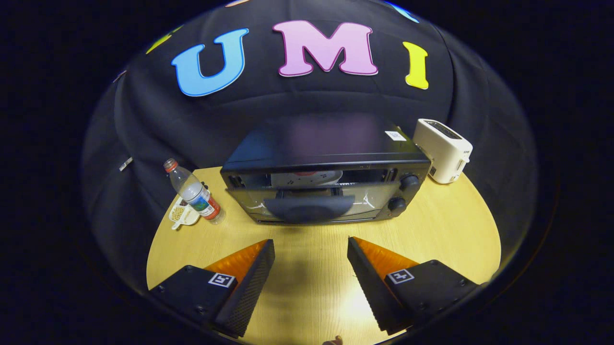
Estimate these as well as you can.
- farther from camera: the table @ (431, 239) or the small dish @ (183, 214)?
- The small dish.
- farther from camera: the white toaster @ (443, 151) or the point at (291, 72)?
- The point at (291, 72).
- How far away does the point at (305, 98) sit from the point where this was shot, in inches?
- Approximately 19.2in.
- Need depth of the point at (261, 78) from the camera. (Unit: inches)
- Approximately 16.0in.
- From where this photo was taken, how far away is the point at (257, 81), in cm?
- Approximately 41.2cm.
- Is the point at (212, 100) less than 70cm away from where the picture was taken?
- Yep.
